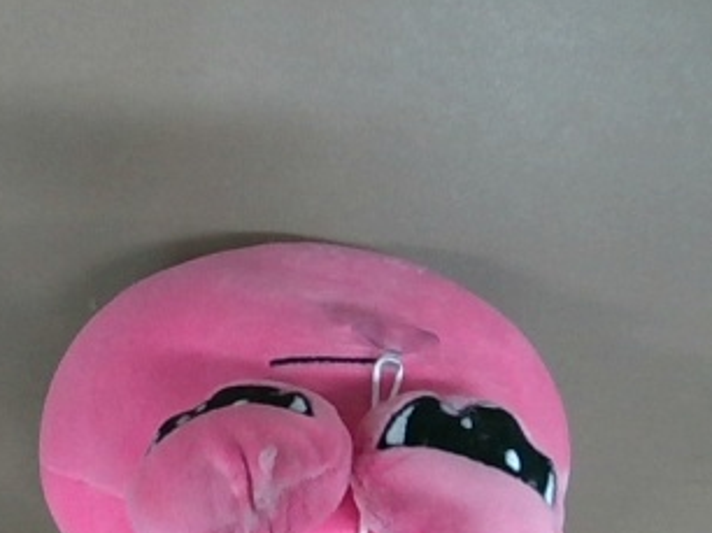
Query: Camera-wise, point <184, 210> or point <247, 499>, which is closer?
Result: point <247, 499>
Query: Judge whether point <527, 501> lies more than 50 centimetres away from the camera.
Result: no
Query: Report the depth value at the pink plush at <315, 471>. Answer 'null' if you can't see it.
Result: 20.4 centimetres
